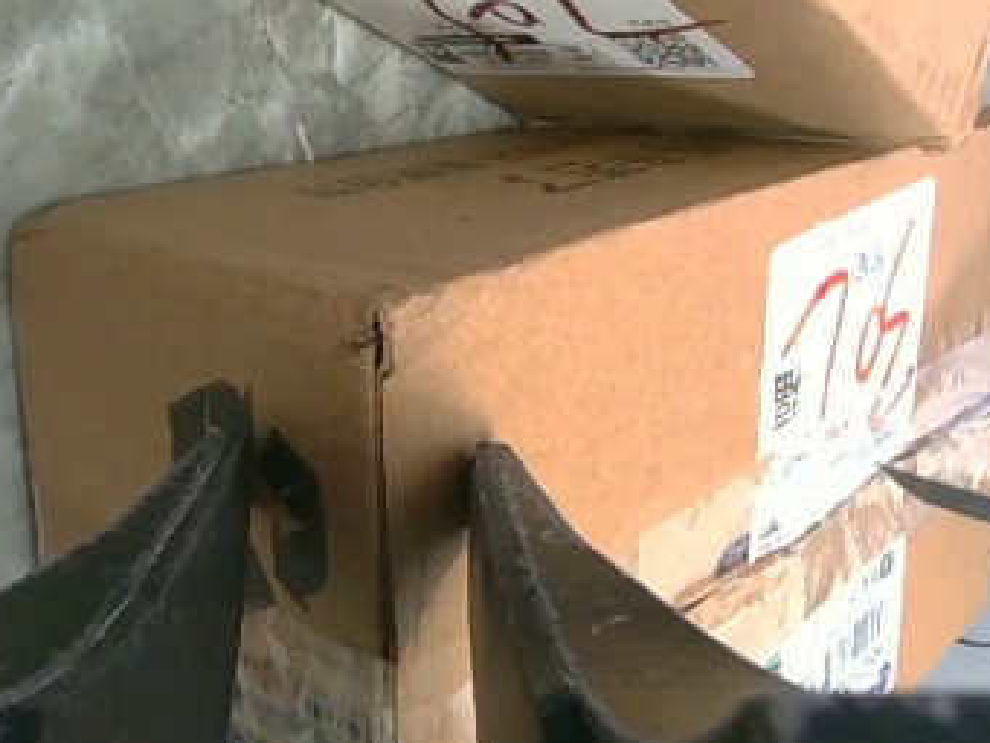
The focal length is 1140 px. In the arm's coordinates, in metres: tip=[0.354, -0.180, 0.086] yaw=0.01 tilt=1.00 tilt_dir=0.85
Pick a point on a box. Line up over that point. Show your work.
Box: pixel (564, 294)
Where the gripper would land: (357, 464)
Error right in the picture ≈ 0.026 m
Error up in the picture ≈ 0.022 m
Picture right, in the arm's axes = (cos(yaw), sin(yaw)) = (cos(0.01), sin(0.01)) = (1.000, 0.010)
Picture up, in the arm's axes = (-sin(yaw), cos(yaw)) = (-0.010, 1.000)
Move = error right × picture right + error up × picture up = 0.026 × (1.000, 0.010) + 0.022 × (-0.010, 1.000) = (0.026, 0.022) m
Goal = tip + move = (0.354, -0.180) + (0.026, 0.022) = (0.380, -0.158) m
Distance to move = √(0.026² + 0.022²) = 0.034 m
Lined up to begin with (within 0.02 m)? 0.034 ≥ 0.02, so no
